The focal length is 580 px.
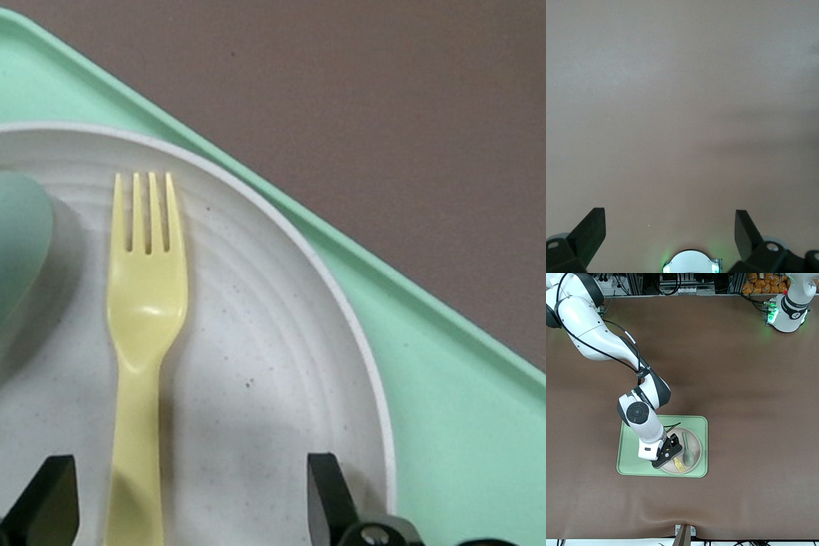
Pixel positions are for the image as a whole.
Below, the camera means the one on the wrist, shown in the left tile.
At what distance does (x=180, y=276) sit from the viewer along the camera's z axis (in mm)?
175

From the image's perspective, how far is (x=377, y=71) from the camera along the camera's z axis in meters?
0.203

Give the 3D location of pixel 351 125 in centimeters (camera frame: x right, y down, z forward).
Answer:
(2.7, -5.0, 20.0)

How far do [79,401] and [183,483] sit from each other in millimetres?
41

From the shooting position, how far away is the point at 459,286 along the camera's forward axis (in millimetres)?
194

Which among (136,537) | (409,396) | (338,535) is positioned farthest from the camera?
(409,396)

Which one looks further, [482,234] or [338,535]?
[482,234]

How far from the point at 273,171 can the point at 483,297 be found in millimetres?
80

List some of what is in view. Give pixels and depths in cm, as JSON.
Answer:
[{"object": "plate", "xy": [257, 401], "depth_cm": 18.0}, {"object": "fork", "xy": [139, 357], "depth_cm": 17.2}]

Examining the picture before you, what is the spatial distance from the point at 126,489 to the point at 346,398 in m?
0.069

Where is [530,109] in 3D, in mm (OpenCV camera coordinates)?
(87, -56, 203)

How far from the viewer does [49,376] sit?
175 mm

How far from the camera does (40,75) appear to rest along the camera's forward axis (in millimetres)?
194

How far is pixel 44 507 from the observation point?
0.126 meters

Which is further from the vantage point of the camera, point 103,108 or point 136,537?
point 103,108

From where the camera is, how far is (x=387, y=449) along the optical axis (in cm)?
15.5

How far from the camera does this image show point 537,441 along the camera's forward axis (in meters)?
0.186

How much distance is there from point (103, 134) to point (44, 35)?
0.049 metres
